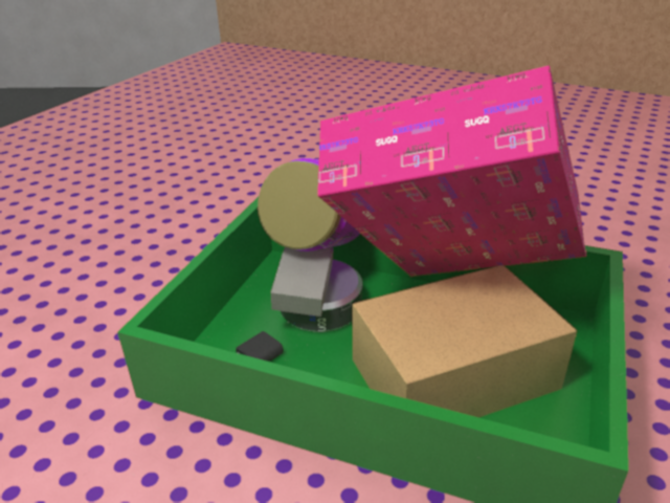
<question>Give me the direct distance from the box seen at (463, 343) to the block seen at (302, 281).
1) 9cm 2) 16cm</question>
<answer>2</answer>
<question>So how far away from us is the spot at pixel (337, 249) in this picture?
1) 68cm 2) 170cm 3) 270cm 4) 107cm</question>
<answer>1</answer>
<question>How much distance separates the camera from the block seen at (302, 281)?
1) 31cm 2) 56cm 3) 99cm</question>
<answer>2</answer>
<question>How far into the scene is the plug seen at (261, 347), counting from the camera?
1) 27cm 2) 55cm</question>
<answer>2</answer>
<question>Work out how far the box seen at (463, 343) is from the camera's viewpoint.
1) 47cm 2) 30cm 3) 19cm</question>
<answer>1</answer>
